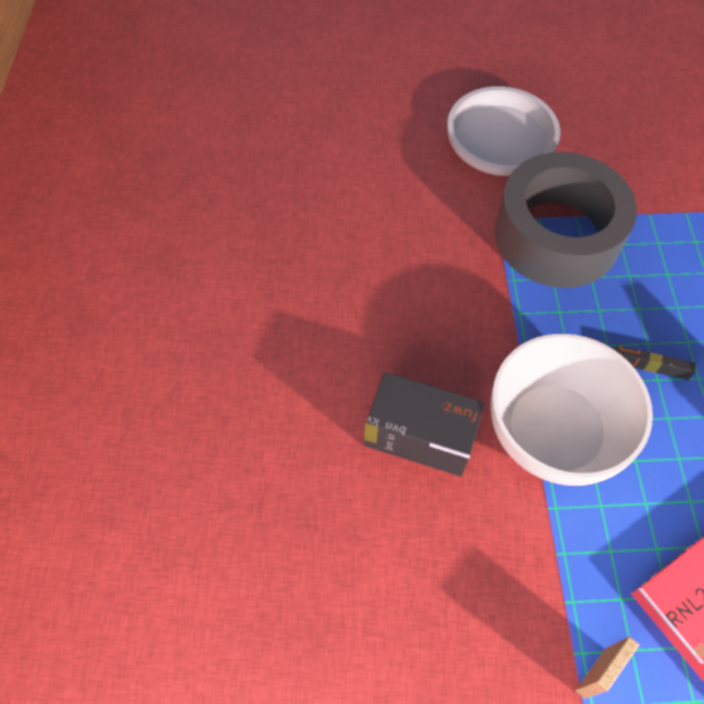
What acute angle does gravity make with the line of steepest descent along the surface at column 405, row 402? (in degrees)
90
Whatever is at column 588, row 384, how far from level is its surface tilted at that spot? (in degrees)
50
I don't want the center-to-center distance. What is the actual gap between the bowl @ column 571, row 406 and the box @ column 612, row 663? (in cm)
10.5
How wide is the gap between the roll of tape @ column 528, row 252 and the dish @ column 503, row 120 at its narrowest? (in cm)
1.2
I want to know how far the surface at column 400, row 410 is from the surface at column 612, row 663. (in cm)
21.5
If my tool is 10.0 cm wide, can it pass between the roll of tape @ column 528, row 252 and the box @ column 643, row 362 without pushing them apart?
No.
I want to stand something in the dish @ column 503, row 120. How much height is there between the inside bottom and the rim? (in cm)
1.5
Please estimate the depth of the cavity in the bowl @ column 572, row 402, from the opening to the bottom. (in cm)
4.5
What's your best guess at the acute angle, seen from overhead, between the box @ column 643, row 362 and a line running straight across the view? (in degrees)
14
